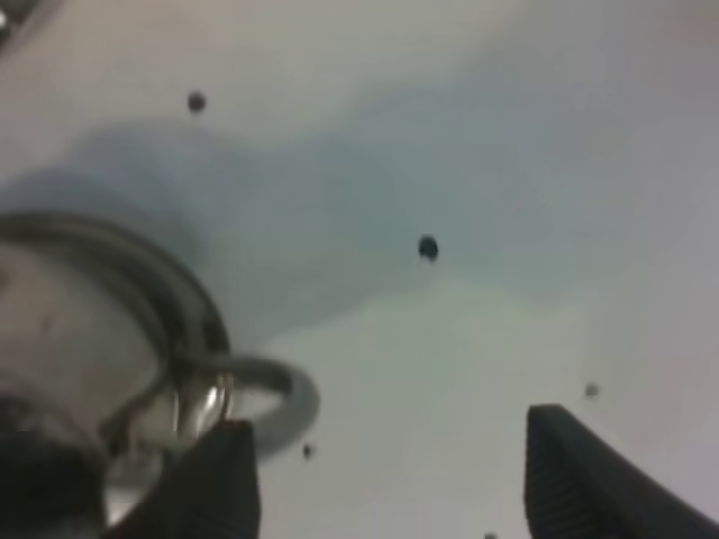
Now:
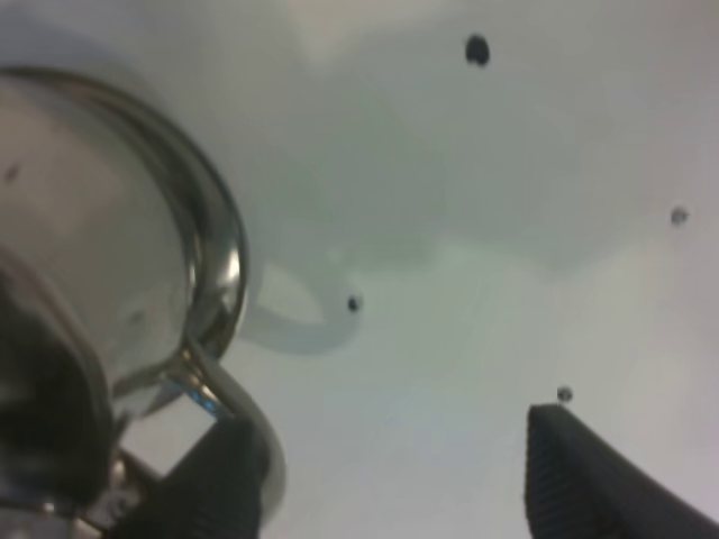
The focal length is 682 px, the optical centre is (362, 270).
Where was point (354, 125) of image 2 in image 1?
[321, 303]
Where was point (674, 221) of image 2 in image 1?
[587, 399]
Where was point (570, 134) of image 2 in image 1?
[501, 321]
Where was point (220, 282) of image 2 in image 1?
[190, 431]
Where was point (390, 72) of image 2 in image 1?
[354, 262]
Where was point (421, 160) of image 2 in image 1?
[376, 334]
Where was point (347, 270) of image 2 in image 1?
[305, 424]
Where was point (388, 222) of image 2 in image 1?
[343, 385]
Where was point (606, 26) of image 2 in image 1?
[533, 239]
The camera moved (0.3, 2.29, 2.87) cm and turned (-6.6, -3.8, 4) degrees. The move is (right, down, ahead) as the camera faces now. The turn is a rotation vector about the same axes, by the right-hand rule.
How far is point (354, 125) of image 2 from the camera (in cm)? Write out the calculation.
Match in image 1: (321, 303)
Lens distortion: small
Without the rotation = (321, 303) rotated by (6.6, 3.8, -4) degrees = (366, 226)
Parallax in y = 226 - 125 = 101 px
Pixels from centre = 226 - 270 = -44 px
Depth = (focal length * move down - pixels from centre * move ahead) / parallax = (682 * 2.29 - (-44) * 2.87) / 101 = (1561.78 - (-126.28)) / 101 = 1688.06 / 101 = 16.7 cm
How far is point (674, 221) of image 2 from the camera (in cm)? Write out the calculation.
Match in image 1: (587, 399)
Lens distortion: small
Without the rotation = (587, 399) rotated by (6.6, 3.8, -4) degrees = (641, 304)
Parallax in y = 304 - 221 = 83 px
Pixels from centre = 304 - 270 = 34 px
Depth = (focal length * move down - pixels from centre * move ahead) / parallax = (682 * 2.29 - 34 * 2.87) / 83 = (1561.78 - 97.58) / 83 = 1464.2 / 83 = 17.6 cm
